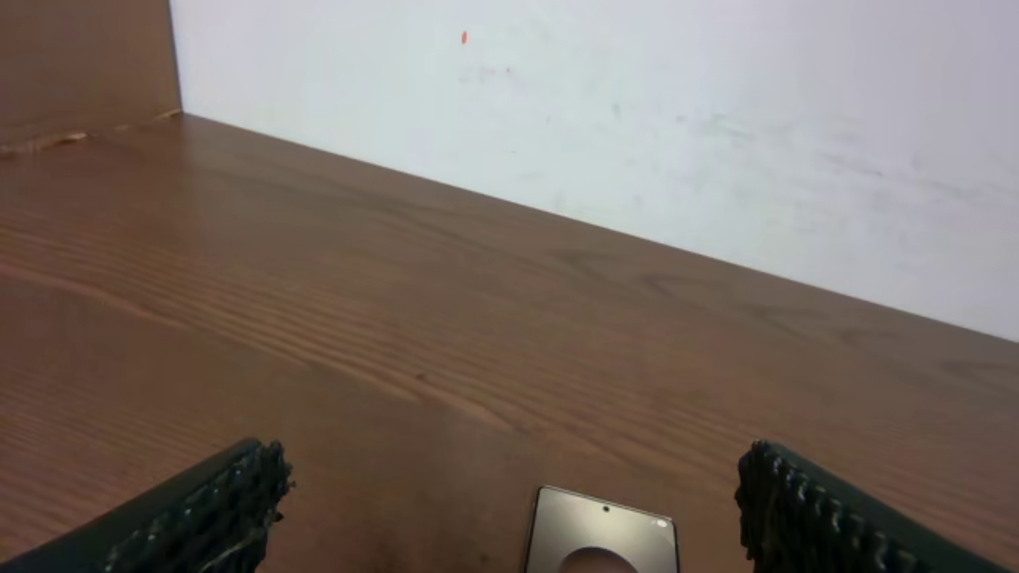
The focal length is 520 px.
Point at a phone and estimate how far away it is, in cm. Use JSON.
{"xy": [596, 535], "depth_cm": 26.4}
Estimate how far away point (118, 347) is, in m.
0.31
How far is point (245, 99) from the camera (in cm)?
62.8
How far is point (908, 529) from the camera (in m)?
0.06
